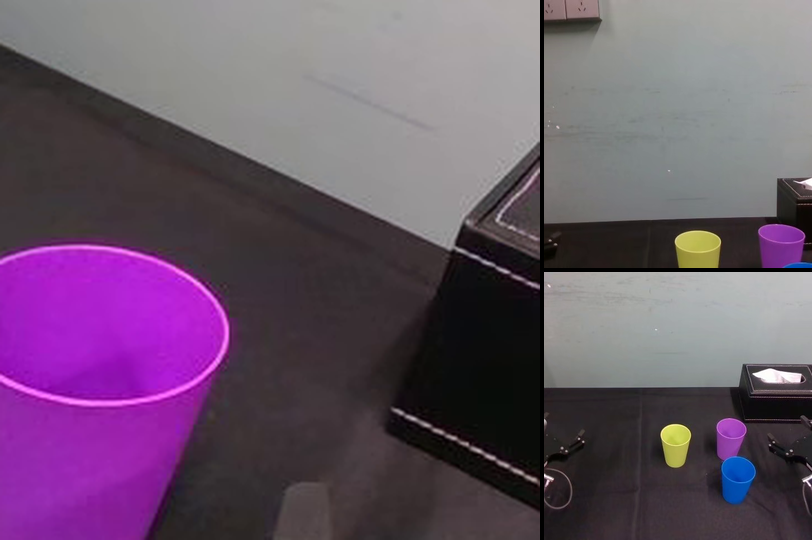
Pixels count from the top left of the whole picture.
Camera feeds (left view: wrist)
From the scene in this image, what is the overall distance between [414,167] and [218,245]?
355 mm

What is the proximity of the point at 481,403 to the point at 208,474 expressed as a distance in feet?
0.315

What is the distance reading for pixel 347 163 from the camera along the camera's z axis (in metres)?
0.767

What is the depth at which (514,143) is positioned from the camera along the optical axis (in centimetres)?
68.0

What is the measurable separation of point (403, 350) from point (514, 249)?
111 millimetres

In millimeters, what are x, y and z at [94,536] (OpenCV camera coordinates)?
(-43, 67, 236)

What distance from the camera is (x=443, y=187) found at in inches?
28.64

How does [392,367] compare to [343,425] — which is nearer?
[343,425]

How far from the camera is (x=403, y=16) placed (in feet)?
2.254

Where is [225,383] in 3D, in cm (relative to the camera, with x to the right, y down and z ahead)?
(-1.5, 4.2, 34.1)

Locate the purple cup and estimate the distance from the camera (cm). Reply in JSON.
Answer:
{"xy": [85, 411], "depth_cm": 20.2}

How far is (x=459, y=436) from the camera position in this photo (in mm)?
317

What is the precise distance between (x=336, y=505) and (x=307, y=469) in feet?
0.058

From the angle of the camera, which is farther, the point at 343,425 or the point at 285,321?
the point at 285,321

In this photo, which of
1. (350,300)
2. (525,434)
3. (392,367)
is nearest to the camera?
(525,434)

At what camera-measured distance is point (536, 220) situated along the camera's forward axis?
0.293 m

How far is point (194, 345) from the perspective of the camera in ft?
0.818

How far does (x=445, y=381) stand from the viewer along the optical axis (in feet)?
1.019
